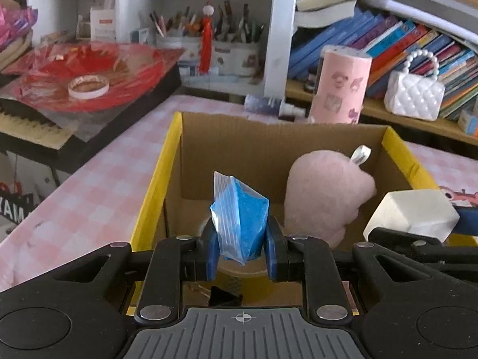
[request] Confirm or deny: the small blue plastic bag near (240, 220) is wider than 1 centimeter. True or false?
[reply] True.
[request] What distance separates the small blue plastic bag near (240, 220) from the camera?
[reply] 123 millimeters.
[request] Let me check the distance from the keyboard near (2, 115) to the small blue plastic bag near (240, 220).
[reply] 625 millimeters.
